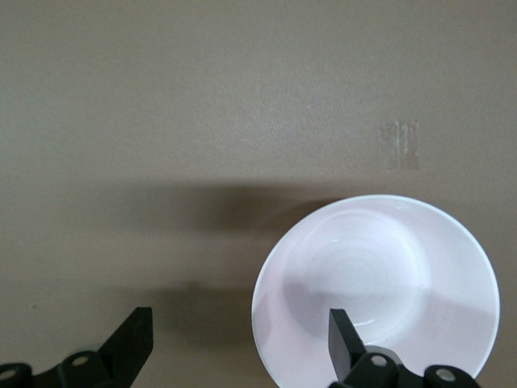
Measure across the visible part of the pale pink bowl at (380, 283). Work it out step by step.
Real span ≈ 12.0 cm
Edges: (253, 298), (496, 280)
Span in pixels = sqrt((496 - 253)^2 + (298 - 280)^2) = 244 px
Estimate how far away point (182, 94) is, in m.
0.19
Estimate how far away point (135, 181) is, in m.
0.19
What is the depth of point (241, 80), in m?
0.18
